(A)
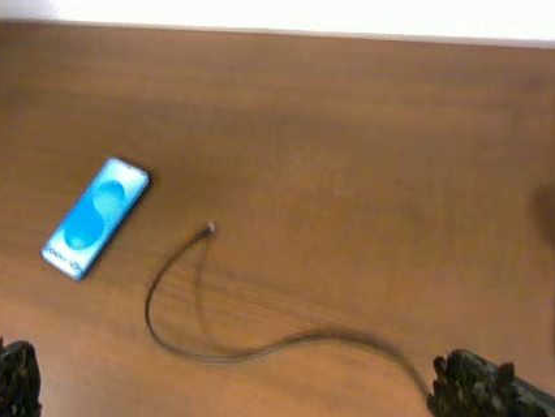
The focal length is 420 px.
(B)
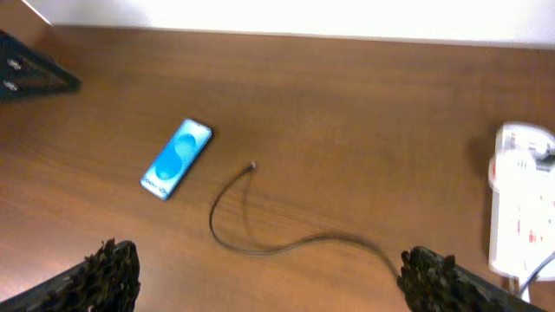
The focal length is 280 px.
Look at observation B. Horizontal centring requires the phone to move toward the right.
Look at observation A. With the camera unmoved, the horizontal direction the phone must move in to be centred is right.
